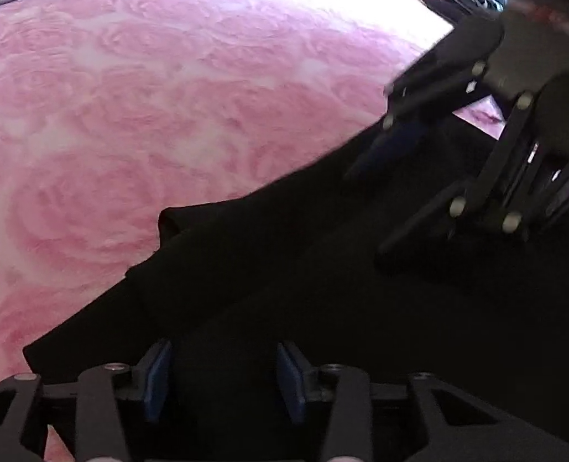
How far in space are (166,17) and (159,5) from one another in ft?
0.160

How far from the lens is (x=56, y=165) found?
0.244 m

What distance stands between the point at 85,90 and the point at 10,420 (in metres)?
0.318

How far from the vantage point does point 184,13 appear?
46.0 cm

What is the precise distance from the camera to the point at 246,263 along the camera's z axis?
175 millimetres

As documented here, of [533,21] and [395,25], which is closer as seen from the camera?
[533,21]

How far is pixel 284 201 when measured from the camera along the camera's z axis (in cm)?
20.5

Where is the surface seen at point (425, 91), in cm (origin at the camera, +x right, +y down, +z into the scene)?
(8.5, -8.2, 22.5)

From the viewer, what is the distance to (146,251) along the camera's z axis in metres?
0.212

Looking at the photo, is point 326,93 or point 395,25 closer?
point 326,93

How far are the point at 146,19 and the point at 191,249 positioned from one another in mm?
392

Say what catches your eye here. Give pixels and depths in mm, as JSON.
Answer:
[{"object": "black garment", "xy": [427, 329], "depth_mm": 174}, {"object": "pink rose blanket", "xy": [12, 146], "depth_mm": 249}]

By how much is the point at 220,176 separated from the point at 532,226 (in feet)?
0.609

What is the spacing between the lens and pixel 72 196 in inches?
8.96

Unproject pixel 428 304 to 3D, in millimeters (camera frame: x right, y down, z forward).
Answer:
(68, 33, 182)

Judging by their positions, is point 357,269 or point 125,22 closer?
point 357,269

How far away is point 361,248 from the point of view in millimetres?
197

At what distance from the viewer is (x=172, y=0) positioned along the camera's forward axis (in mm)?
491
